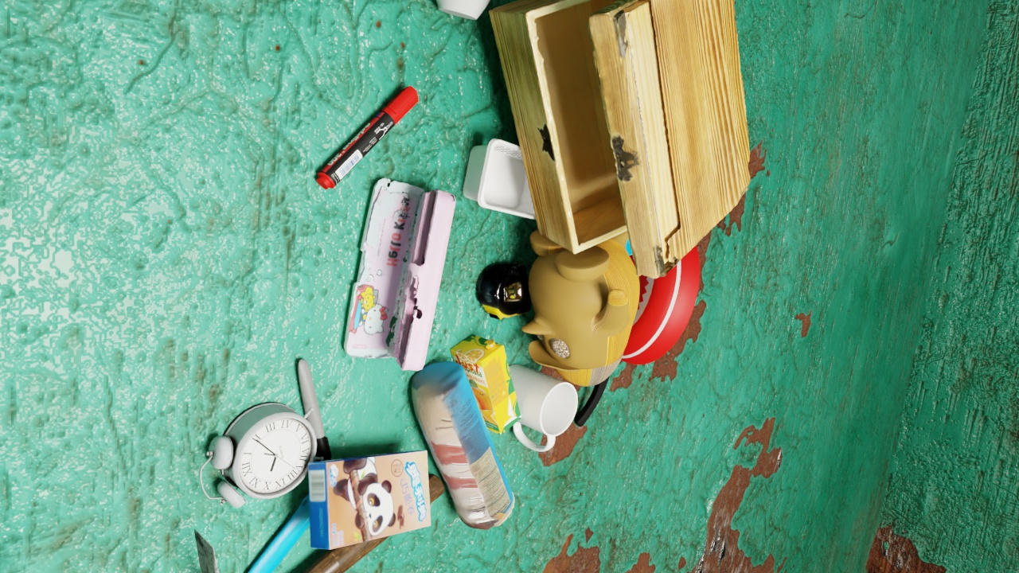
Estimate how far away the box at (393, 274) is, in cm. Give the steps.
Edge pixels: (414, 185), (382, 357)
True size across the line of sight ≈ 19.3 cm
Size in pixels = √((414 - 382)² + (357 - 185)²) = 175 px
Focal length ≈ 730 px
Distance from the camera = focal length · true size / size in pixels = 730 · 19.3 / 175 = 80.5 cm
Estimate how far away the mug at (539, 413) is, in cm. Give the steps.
Edge pixels: (538, 371), (538, 452)
True size across the line of sight ≈ 10.9 cm
Size in pixels = 452 - 371 = 81 px
Distance from the camera = focal length · true size / size in pixels = 730 · 10.9 / 81 = 98.2 cm
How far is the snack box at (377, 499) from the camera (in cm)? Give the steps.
Edge pixels: (309, 501), (431, 501)
True size across the line of sight ≈ 13.3 cm
Size in pixels = 431 - 309 = 122 px
Distance from the camera = focal length · true size / size in pixels = 730 · 13.3 / 122 = 79.6 cm
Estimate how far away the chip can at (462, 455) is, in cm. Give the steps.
Edge pixels: (428, 364), (492, 526)
True size across the line of sight ≈ 21.9 cm
Size in pixels = √((492 - 428)² + (526 - 364)²) = 174 px
Distance from the camera = focal length · true size / size in pixels = 730 · 21.9 / 174 = 91.9 cm
